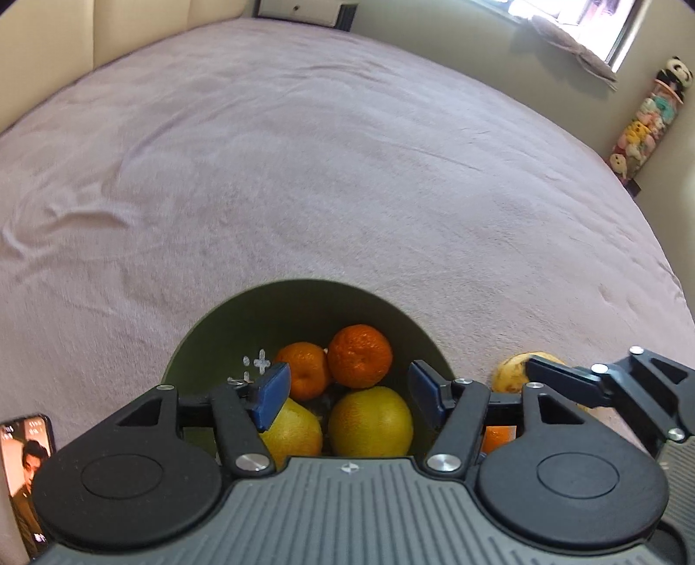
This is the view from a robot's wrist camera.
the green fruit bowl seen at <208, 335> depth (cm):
19
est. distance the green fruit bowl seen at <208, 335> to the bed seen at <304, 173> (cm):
29
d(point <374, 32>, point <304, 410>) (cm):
218
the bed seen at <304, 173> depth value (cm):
42
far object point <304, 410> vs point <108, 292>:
point <108, 292>
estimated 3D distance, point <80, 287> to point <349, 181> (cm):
36
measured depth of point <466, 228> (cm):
44
